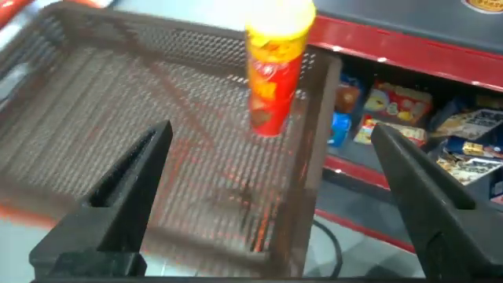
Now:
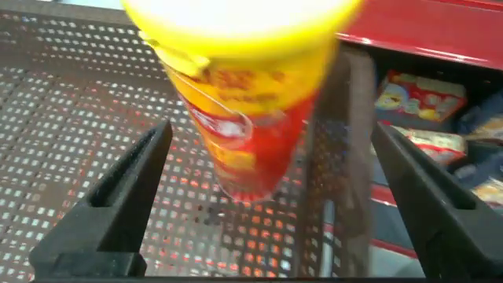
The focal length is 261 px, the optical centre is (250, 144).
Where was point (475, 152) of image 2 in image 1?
[433, 143]
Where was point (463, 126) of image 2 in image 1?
[430, 126]
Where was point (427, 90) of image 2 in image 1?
[403, 96]
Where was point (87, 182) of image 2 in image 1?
hidden
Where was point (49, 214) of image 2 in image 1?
hidden
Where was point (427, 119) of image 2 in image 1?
[404, 119]
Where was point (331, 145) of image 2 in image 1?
[315, 106]
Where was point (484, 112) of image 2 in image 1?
[443, 114]
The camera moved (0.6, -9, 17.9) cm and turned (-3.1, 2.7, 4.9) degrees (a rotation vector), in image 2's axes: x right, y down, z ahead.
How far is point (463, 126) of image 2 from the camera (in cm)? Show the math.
In image 1: (430, 126)
Lens distortion: small
Corrected for the turn = (430, 126) rotated by (3.1, -2.7, -4.9) degrees = (411, 98)
Parallax in x = 411 - 463 = -52 px
Pixels from centre = 411 - 250 = 161 px
Depth = (focal length · move right - pixels from centre · move ahead) / parallax = (261 · 0.6 - 161 · 17.9) / (-52) = (156.6 - 2881.9) / (-52) = -2725.3 / (-52) = 52.4 cm
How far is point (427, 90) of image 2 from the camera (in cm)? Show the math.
In image 1: (403, 96)
Lens distortion: small
Corrected for the turn = (403, 96) rotated by (3.1, -2.7, -4.9) degrees = (384, 70)
Parallax in x = 384 - 427 = -43 px
Pixels from centre = 384 - 250 = 134 px
Depth = (focal length · move right - pixels from centre · move ahead) / parallax = (261 · 0.6 - 134 · 17.9) / (-43) = (156.6 - 2398.6) / (-43) = -2242 / (-43) = 52.1 cm
